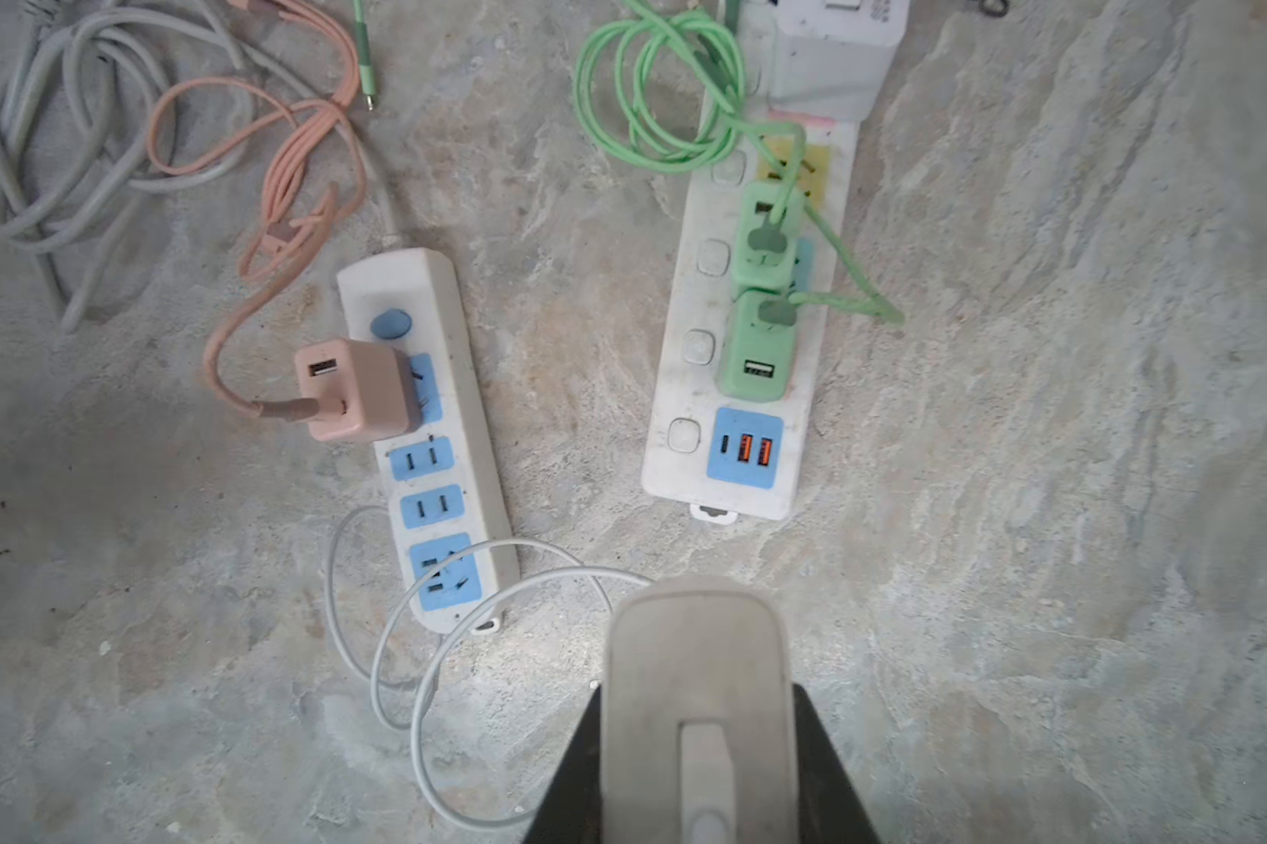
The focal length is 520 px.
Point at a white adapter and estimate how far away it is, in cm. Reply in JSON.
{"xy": [836, 41], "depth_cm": 20.8}
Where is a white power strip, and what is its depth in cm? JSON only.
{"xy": [401, 290], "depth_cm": 27.6}
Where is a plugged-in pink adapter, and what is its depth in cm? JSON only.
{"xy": [355, 373], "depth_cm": 23.2}
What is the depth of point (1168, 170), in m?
0.279
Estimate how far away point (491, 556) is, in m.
0.276
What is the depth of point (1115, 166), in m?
0.281
